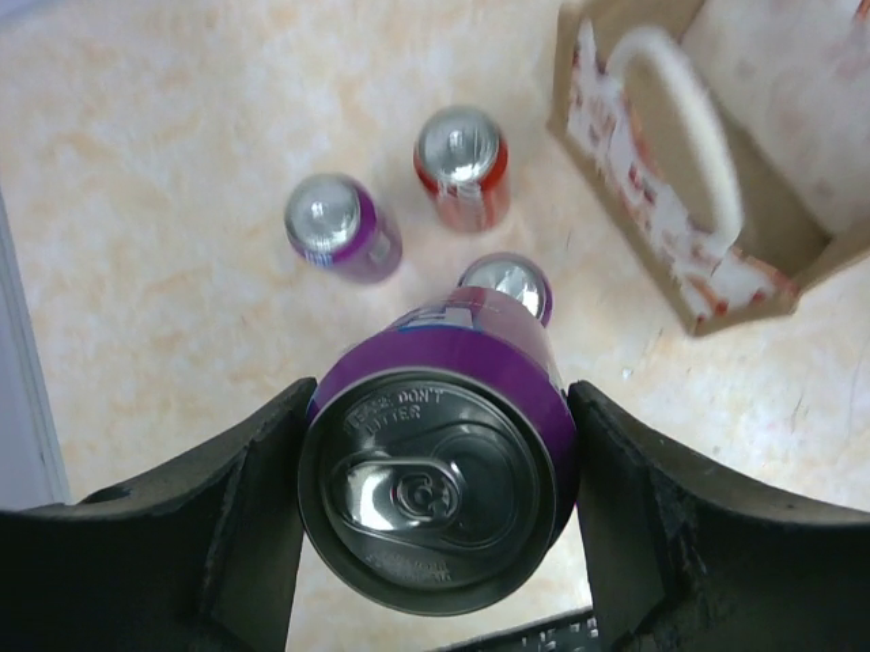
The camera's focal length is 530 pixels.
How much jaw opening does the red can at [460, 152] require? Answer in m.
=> Approx. 0.060 m.
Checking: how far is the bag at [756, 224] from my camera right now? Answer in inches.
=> Approx. 16.7 in.
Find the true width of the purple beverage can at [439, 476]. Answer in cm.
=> Approx. 6.1 cm.
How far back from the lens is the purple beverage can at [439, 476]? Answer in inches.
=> Approx. 4.1 in.
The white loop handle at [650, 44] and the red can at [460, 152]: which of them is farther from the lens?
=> The red can.
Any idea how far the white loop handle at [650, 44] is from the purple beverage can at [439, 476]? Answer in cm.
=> Approx. 20.0 cm.
